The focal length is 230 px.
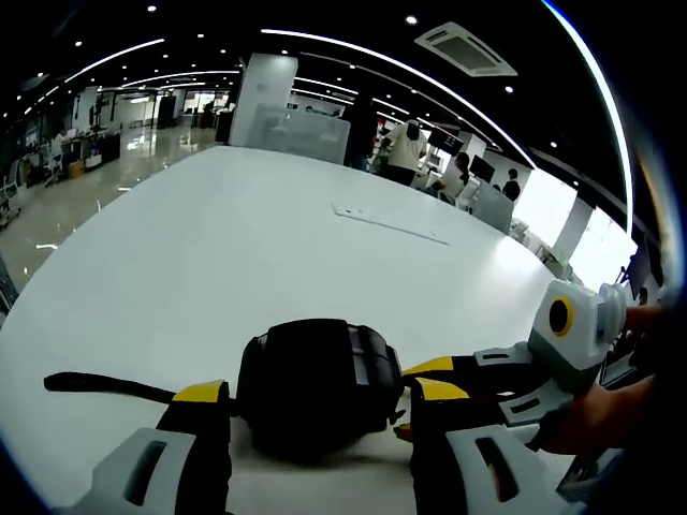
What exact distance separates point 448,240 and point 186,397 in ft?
2.00

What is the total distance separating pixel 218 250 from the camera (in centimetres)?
24.9

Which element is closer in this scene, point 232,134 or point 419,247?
point 419,247

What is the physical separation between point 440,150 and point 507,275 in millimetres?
4011

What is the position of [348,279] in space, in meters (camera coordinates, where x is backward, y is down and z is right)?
(-0.278, 0.009, 0.020)

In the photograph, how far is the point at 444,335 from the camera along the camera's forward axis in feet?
0.80

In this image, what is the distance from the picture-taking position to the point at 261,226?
1.047 feet

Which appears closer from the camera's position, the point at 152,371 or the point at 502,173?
the point at 152,371

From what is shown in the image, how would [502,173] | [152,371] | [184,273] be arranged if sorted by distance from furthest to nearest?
[502,173], [184,273], [152,371]

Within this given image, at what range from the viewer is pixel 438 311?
278 mm

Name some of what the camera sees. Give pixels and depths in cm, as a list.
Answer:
- case [316, 374]: 7.6 cm

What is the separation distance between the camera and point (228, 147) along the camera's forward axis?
0.76 meters

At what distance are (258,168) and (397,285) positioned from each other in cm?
50.7

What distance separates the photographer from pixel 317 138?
92.1cm

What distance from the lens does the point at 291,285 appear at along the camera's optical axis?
0.24 metres

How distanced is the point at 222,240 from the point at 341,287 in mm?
162

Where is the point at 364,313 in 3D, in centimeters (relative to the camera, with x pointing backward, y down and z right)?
(-23.8, 4.4, 3.5)

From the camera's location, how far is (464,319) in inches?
11.04
